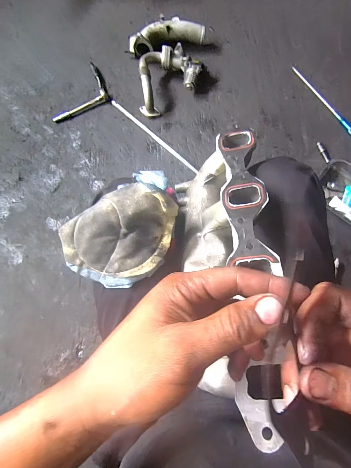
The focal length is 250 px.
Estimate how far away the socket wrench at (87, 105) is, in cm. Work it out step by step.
Edges: (95, 65), (56, 123)
Physical size across the line of sight ~ 27.1 cm
Size in the image = sqrt((95 - 56)**2 + (123 - 65)**2) = 70 px
Depth = focal length * physical size / size in the image = 250 * 27.1 / 70 = 96.8 cm
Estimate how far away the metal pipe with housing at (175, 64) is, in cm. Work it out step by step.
Edges: (157, 51), (157, 117)
Physical size across the line of sight ~ 24.5 cm
Size in the image = 117 - 51 = 66 px
Depth = focal length * physical size / size in the image = 250 * 24.5 / 66 = 92.8 cm
